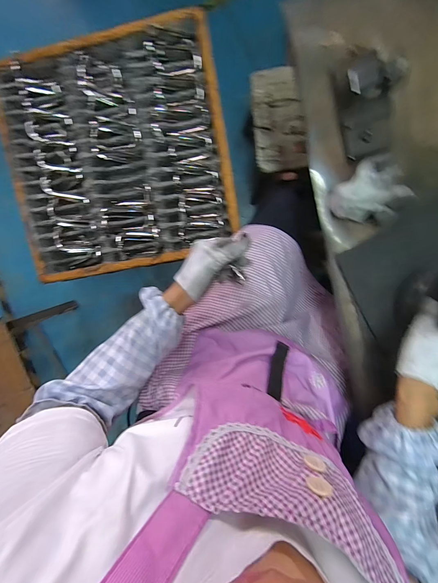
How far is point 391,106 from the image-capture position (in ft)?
1.195

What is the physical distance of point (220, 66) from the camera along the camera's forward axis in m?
1.052

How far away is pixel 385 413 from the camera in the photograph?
378 mm

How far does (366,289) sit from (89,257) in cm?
65.9

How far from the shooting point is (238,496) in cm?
20.6

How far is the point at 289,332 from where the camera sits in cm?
52.2

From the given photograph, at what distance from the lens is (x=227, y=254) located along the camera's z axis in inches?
14.31

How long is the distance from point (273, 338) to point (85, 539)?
1.100 feet

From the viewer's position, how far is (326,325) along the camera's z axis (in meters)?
0.610

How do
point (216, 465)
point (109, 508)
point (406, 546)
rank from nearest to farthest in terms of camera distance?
point (109, 508)
point (216, 465)
point (406, 546)

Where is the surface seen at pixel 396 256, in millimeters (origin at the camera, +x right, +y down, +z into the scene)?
(271, -53, 413)

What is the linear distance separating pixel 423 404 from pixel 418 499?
11.6 cm

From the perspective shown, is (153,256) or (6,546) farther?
(153,256)

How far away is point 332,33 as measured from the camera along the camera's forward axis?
15.46 inches

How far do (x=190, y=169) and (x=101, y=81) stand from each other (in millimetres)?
313

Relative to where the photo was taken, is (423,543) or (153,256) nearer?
(423,543)

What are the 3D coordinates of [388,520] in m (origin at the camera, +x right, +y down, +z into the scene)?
(0.208, 0.280, 0.331)

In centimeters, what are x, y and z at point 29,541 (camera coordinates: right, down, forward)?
(-10.6, 14.0, 15.2)

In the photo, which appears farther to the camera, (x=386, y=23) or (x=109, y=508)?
(x=386, y=23)

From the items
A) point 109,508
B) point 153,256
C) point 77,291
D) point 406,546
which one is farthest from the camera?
point 77,291

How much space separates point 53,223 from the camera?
0.723m

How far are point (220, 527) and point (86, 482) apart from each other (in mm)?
102

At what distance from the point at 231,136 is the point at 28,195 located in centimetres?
86.2
